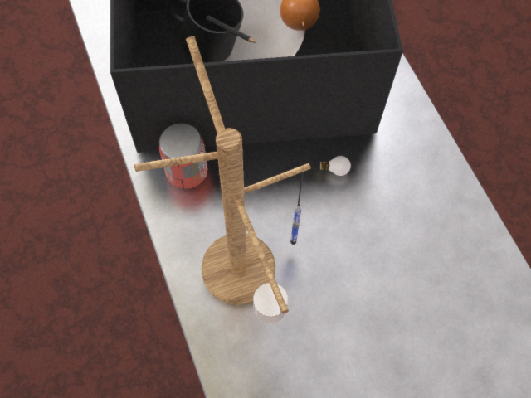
Query: depth check: pixel (309, 31) beyond the cap at pixel (268, 304)?
Result: Yes
Query: The mug at pixel (205, 38) is less than 60cm from camera, true?
Result: No
Query: i need the depth for pixel (362, 123)
I need it in centimetres. Just the number.
Result: 106.7
Query: Estimate the distance from the camera to pixel (271, 70). I need it in centimetres. Just the number.
Result: 91.3
Query: Depth to the bulb at pixel (337, 165), please. I need it in centimetres. Just the number.
Result: 104.3
Query: How far does the camera sit from the jar at pixel (183, 145)? I need it in centimetres. Just the number.
Result: 97.3
Query: Is the distance from the camera to pixel (210, 366) greater than the distance to pixel (328, 42)?
Result: No
